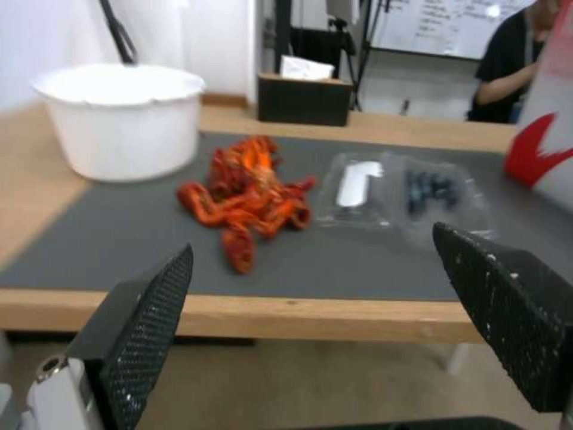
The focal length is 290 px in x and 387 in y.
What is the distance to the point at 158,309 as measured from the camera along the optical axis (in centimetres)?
9.2

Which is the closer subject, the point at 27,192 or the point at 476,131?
the point at 27,192

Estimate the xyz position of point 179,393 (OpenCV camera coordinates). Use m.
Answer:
(-0.376, 0.472, 1.027)

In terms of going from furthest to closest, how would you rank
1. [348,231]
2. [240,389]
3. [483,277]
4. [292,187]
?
[240,389]
[292,187]
[348,231]
[483,277]

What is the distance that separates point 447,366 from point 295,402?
645 millimetres

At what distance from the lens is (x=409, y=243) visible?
345 millimetres

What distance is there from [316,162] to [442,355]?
107.8cm

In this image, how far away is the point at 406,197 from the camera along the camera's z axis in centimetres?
42.8

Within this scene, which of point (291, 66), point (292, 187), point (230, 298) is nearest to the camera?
point (230, 298)

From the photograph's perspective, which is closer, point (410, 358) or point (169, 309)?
point (169, 309)

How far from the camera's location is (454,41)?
257.3cm

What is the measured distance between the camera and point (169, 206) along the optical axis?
370 mm

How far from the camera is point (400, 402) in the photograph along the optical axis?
3.484 feet

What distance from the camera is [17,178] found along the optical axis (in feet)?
1.292

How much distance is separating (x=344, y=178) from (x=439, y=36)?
2.759m

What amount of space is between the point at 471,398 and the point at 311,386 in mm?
625

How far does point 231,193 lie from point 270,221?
83mm

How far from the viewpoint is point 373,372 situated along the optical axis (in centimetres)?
114.5

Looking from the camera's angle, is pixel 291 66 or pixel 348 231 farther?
pixel 291 66

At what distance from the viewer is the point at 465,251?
3.73 inches

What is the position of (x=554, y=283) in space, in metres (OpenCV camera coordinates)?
(0.069, 0.013, 0.073)

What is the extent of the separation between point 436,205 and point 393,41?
253.0cm

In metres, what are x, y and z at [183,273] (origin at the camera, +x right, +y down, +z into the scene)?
(-0.039, 0.016, 0.111)
